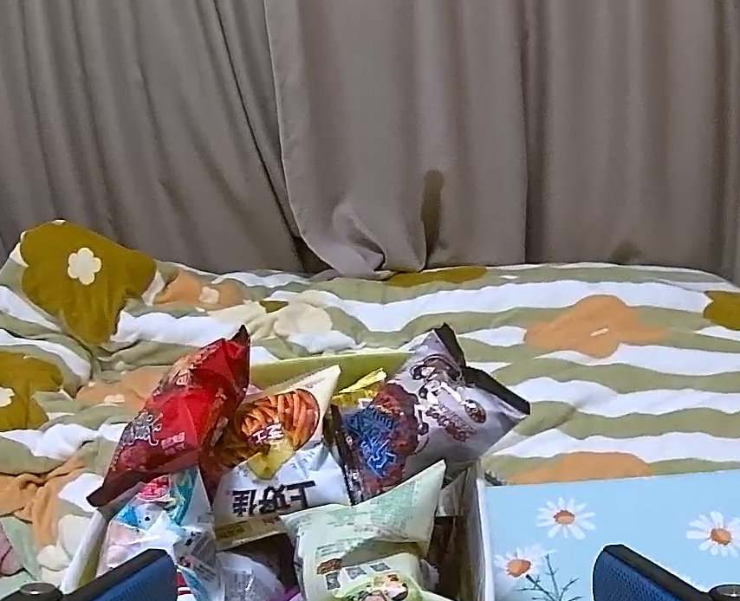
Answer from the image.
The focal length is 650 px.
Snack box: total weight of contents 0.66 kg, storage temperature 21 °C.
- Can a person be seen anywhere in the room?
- No, nobody is visible.
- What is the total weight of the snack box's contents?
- 0.66 kg
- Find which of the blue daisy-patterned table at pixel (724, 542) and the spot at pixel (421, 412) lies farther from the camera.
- The blue daisy-patterned table is more distant.
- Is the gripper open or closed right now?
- The gripper is open, with its two jaws well apart.
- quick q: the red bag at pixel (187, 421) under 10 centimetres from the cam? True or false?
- false
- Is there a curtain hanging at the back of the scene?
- Yes, a greyish-brown one.
